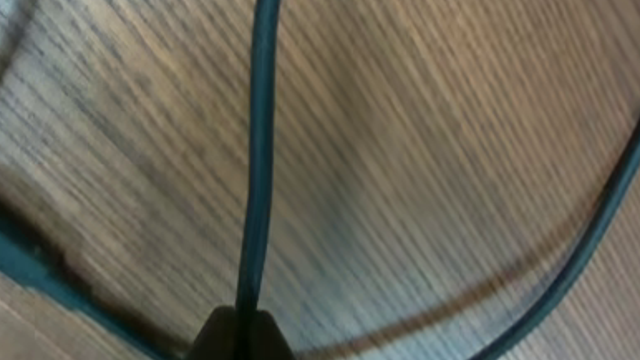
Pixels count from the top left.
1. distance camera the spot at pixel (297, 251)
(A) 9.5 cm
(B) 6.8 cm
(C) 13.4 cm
C
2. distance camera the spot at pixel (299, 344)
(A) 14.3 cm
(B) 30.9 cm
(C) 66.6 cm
A
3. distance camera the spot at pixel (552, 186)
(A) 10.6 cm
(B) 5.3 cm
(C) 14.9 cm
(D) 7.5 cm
C
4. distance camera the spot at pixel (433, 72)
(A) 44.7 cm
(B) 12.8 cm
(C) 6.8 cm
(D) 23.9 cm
B
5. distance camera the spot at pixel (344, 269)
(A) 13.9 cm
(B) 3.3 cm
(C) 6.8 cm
A
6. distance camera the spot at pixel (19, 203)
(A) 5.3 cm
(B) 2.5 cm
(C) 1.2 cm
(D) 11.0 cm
D
